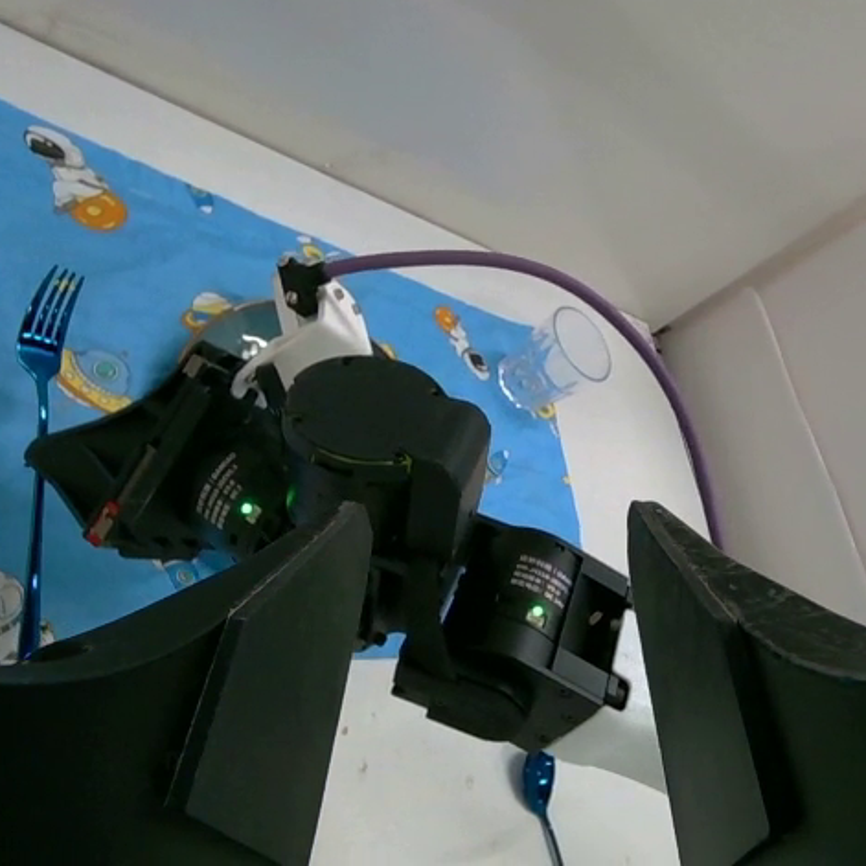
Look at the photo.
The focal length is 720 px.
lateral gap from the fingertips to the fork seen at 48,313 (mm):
left: 267
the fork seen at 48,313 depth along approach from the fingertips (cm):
23.3
